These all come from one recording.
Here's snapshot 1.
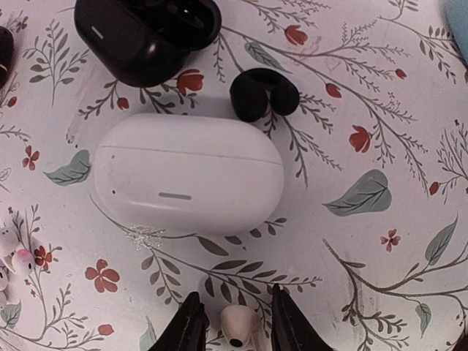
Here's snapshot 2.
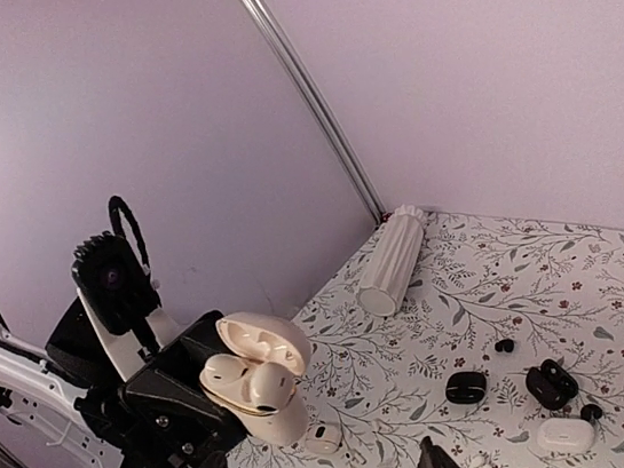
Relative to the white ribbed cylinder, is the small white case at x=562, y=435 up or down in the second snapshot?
Down.

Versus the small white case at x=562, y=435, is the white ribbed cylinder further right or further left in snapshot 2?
Left.

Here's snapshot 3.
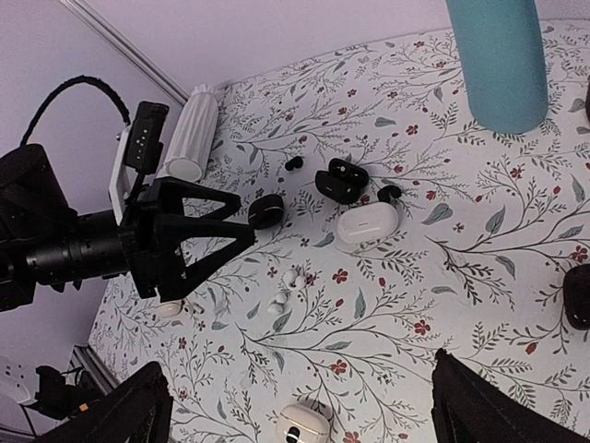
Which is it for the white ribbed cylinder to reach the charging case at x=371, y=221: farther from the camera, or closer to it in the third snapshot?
Closer.

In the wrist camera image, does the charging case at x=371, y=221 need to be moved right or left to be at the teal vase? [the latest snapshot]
Right.

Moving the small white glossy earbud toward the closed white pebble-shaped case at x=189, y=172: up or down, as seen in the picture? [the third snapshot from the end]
Up.

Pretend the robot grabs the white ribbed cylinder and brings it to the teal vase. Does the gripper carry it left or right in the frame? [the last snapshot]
Right.

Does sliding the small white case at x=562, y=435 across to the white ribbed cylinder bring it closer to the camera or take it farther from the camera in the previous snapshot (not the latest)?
Farther.

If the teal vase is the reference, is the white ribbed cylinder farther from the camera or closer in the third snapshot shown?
Farther.

